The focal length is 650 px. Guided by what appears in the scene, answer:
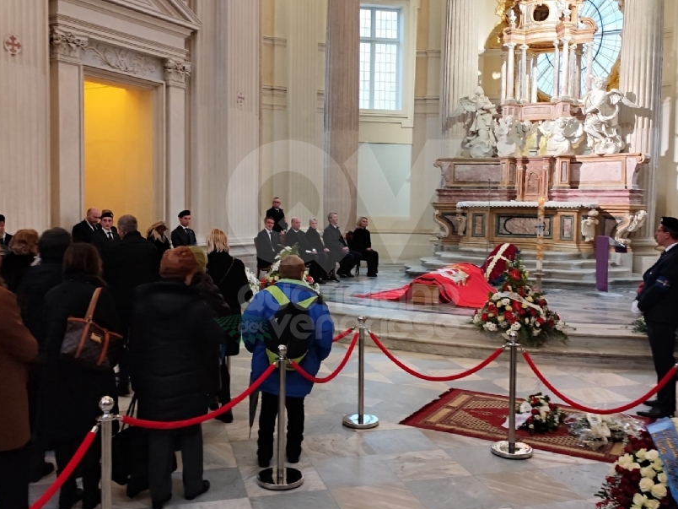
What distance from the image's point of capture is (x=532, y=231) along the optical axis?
48.1ft

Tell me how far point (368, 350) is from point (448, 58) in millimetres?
11757

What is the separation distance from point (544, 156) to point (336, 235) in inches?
204

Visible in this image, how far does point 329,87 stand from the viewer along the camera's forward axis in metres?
16.5

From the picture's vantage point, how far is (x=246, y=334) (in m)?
4.85

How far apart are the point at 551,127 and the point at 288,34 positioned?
28.4ft

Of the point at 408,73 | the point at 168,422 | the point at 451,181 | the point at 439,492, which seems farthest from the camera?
the point at 408,73

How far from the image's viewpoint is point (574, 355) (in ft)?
27.3

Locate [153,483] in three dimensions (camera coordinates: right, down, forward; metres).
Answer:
(-1.20, 1.48, 4.25)

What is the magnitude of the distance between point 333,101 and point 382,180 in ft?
18.2

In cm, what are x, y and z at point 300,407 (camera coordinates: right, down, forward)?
(-29, 116, 498)

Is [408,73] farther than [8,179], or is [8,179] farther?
[408,73]

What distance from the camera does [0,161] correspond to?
8.68 m

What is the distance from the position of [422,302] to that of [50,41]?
6939 mm

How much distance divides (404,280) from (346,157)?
12.4 feet

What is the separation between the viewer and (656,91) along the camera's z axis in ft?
50.0

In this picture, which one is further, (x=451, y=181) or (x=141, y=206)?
(x=451, y=181)

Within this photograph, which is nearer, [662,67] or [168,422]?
[168,422]

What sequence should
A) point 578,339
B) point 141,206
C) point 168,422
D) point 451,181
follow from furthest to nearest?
point 451,181
point 141,206
point 578,339
point 168,422

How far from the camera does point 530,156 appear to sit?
1520 centimetres

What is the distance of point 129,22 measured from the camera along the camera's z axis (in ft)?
35.1

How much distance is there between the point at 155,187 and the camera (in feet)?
38.9

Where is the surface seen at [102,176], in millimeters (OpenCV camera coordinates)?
(-4535, -1490, 12464)
